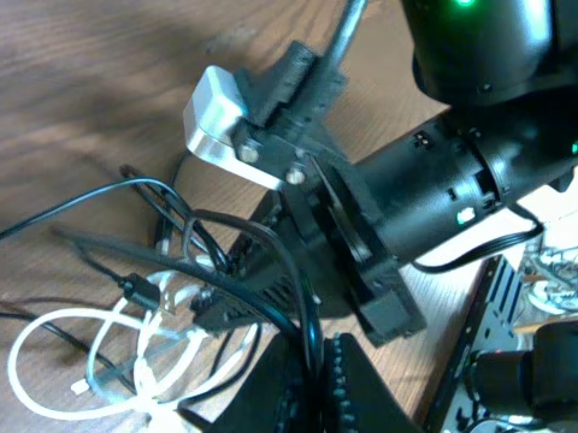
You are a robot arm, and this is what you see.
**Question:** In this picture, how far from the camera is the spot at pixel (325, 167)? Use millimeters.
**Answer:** 167 mm.

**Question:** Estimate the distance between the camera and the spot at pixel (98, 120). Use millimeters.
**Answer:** 318 mm.

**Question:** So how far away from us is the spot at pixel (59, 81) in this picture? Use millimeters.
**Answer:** 313 mm.

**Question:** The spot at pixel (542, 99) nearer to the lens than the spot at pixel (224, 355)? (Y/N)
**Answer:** Y.

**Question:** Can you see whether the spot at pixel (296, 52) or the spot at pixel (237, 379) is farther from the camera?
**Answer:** The spot at pixel (237, 379).

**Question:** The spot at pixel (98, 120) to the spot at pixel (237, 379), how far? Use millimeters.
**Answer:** 231 mm.

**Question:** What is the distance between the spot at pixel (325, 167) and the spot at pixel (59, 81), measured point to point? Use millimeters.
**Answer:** 256 mm.

